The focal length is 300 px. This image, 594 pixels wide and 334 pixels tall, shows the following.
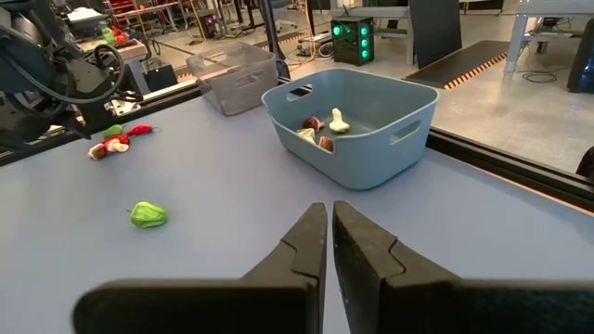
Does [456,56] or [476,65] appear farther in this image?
[456,56]

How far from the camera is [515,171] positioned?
0.327 meters

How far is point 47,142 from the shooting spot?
0.605 m

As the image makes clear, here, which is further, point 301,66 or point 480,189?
point 301,66

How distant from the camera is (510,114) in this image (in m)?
2.319

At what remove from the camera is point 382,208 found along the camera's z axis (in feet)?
1.039

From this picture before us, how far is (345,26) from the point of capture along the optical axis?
3.618 m

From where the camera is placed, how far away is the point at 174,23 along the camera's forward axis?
15.496 ft

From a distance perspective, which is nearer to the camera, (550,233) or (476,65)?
(550,233)

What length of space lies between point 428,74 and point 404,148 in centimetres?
341.2

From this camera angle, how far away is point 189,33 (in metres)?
4.768

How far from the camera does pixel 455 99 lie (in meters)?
2.694

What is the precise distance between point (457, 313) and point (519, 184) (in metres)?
0.353

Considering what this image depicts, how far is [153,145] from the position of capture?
0.541 m

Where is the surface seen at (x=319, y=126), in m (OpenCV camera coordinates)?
(0.037, -0.061, 0.457)

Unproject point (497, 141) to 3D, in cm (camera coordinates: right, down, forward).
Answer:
(138.1, -17.4, 204.0)

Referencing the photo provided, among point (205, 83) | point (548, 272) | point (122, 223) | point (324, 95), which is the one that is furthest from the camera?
point (205, 83)

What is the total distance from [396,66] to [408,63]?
16.8 centimetres

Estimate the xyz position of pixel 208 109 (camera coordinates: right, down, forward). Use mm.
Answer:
(-187, -122, 642)

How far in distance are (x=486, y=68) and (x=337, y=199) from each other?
3681 millimetres

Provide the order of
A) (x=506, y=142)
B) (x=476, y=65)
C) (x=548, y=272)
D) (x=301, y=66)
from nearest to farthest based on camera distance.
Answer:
(x=548, y=272), (x=506, y=142), (x=476, y=65), (x=301, y=66)

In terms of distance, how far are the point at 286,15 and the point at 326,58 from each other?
6.058 feet

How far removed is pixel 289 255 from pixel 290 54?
5.036 m
